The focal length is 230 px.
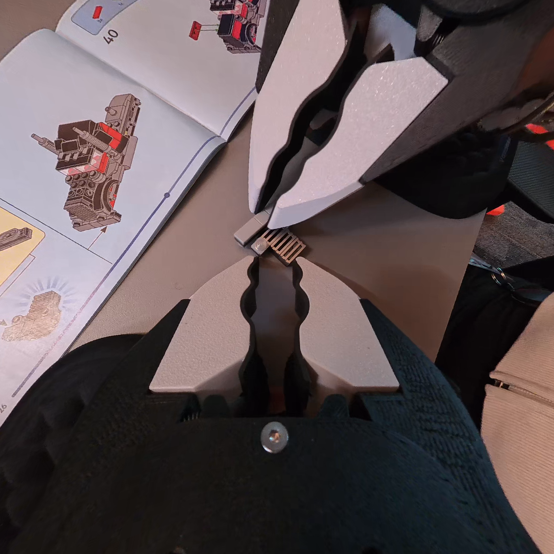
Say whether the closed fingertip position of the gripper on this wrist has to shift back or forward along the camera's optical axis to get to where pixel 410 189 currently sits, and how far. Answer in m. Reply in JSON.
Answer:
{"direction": "forward", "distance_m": 0.021}

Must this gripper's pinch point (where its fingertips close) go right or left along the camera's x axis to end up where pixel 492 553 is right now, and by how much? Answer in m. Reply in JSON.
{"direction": "right", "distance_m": 0.034}

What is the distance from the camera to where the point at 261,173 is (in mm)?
119

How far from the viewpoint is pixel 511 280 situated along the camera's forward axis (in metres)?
0.262

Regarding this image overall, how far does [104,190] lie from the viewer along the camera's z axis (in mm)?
137

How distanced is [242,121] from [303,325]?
0.153 meters

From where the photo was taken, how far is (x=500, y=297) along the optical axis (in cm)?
23.6

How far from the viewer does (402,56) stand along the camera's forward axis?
94 mm

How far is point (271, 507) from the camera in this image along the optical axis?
40 mm

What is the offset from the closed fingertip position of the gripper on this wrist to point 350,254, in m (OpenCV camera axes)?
(0.050, -0.006, 0.014)

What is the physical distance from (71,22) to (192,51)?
0.075 meters

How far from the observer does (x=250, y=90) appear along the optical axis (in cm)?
16.3

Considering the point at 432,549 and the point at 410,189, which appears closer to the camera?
the point at 432,549

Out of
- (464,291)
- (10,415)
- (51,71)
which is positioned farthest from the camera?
(464,291)

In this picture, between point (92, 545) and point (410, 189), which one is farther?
point (410, 189)

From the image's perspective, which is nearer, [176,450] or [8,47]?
[176,450]

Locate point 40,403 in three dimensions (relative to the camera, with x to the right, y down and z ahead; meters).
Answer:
(-0.104, 0.055, 0.102)

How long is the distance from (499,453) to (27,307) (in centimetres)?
30.8

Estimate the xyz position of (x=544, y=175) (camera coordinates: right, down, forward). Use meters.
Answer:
(0.355, -0.135, 0.308)

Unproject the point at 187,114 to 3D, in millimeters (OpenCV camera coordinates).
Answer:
(-60, -108, 155)

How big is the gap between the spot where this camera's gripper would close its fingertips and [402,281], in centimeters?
9.0

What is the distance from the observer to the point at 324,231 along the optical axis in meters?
0.157

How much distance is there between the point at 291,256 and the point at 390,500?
0.383 feet

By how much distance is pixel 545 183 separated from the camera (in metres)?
0.308

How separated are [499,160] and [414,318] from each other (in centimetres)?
13.2

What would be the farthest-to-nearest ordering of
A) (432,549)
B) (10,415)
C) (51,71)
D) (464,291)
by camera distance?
(464,291) > (51,71) > (10,415) > (432,549)

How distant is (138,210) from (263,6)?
0.188 meters
